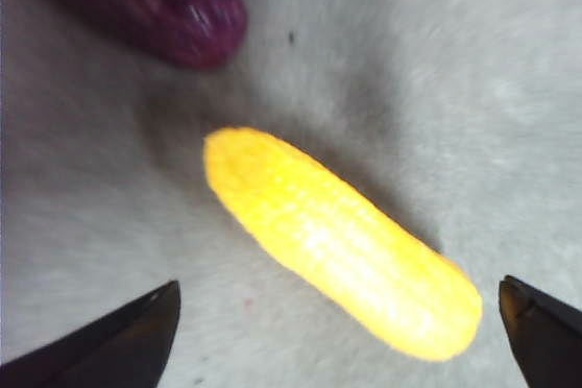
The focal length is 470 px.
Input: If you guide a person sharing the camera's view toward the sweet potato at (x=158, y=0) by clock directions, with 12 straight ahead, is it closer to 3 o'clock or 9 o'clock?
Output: 9 o'clock
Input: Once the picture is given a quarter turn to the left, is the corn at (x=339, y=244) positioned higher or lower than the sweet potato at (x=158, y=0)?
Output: higher
